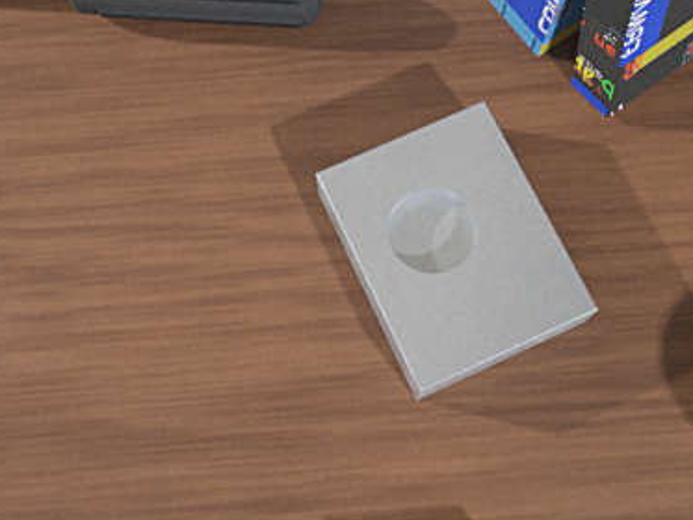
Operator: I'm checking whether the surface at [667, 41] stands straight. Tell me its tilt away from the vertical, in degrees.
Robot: 10
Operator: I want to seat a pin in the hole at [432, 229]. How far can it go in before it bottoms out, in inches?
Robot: 0.2
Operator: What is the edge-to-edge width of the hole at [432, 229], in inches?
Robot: 1.0
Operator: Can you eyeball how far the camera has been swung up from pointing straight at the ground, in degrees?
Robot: 16
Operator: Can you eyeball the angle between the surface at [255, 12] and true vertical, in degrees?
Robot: 23
